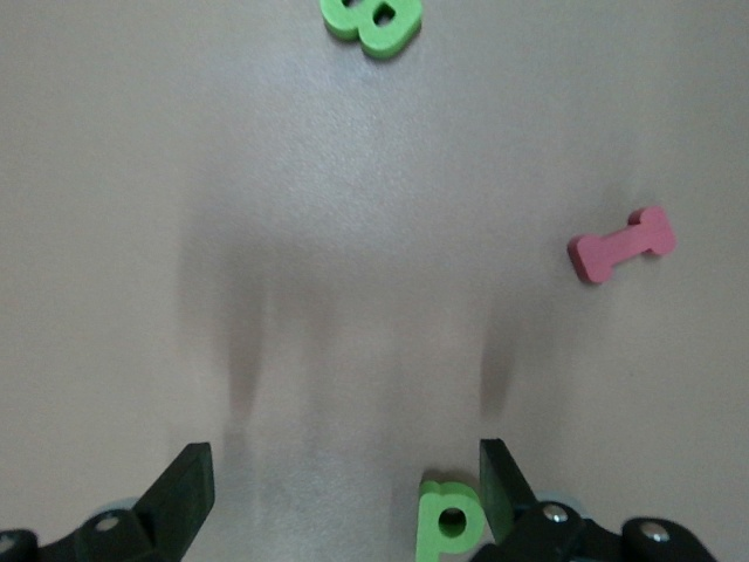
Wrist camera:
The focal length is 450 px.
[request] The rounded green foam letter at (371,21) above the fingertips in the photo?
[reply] Yes.
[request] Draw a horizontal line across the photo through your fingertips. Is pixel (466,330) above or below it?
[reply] Above.
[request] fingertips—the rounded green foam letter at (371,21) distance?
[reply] 14.7 centimetres.
